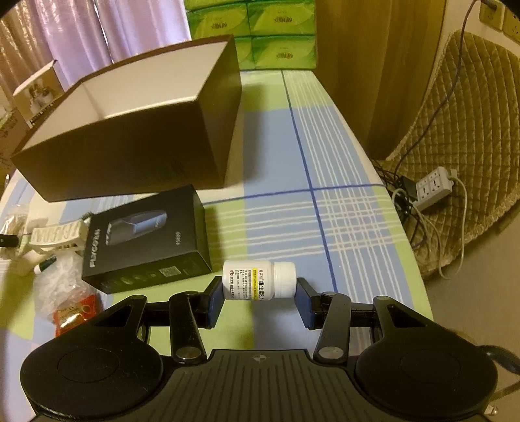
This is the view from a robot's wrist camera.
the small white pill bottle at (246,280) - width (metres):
0.023
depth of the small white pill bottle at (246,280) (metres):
0.133
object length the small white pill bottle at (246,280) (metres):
0.041
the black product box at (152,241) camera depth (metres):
0.197
